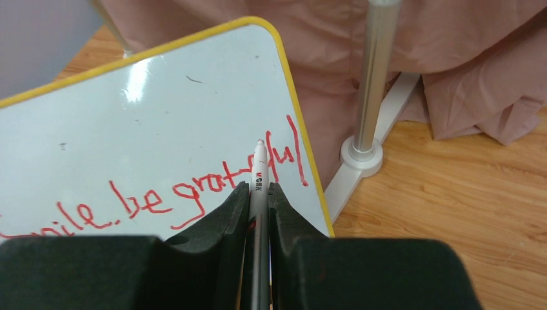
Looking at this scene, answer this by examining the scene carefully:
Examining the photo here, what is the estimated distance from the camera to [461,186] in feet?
1.207

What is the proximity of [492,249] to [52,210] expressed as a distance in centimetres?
48.7

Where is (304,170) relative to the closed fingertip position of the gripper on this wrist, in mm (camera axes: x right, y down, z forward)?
(39, -3, 120)

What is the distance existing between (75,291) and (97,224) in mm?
300

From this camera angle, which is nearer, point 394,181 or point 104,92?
point 104,92

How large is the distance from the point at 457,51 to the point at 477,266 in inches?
9.67

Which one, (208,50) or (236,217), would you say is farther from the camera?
(208,50)

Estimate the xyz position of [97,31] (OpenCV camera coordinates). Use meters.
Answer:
(-0.471, -0.331, 0.745)

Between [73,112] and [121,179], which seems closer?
[73,112]

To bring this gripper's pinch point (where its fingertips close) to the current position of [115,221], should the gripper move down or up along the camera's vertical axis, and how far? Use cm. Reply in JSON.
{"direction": "down", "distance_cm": 5.0}

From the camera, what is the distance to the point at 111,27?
0.525 m

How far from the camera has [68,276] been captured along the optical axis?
31mm

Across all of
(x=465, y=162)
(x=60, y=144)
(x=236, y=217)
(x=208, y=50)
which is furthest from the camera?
(x=465, y=162)

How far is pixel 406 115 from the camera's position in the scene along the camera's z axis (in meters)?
0.431

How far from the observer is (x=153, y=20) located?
266 millimetres

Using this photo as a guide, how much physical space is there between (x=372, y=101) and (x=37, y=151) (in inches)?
12.50

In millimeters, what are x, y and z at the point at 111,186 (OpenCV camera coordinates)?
(-153, 32, 265)

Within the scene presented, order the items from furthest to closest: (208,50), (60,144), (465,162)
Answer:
(465,162) > (60,144) > (208,50)

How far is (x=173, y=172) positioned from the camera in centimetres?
26.3

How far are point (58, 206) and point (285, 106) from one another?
242 mm

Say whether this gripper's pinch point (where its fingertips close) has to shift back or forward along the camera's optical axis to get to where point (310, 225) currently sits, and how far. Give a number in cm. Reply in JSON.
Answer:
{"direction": "back", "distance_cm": 5.9}

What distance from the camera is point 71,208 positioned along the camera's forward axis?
0.273m

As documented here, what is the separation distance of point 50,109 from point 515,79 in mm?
440

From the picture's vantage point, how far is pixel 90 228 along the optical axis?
282 mm

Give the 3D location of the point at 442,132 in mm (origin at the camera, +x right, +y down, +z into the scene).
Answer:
(239, -30, 383)

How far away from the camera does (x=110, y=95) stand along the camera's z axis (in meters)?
0.234

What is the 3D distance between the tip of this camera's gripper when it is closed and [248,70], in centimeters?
12.3
